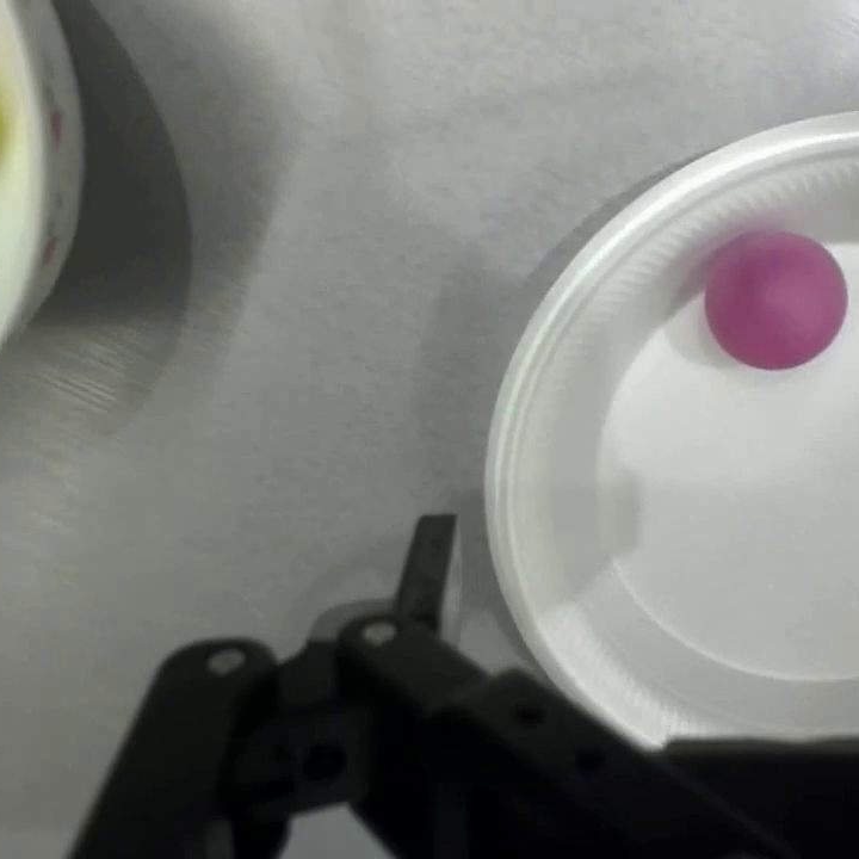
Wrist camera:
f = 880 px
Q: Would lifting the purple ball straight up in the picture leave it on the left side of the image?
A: no
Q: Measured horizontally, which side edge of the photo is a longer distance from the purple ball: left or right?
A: left
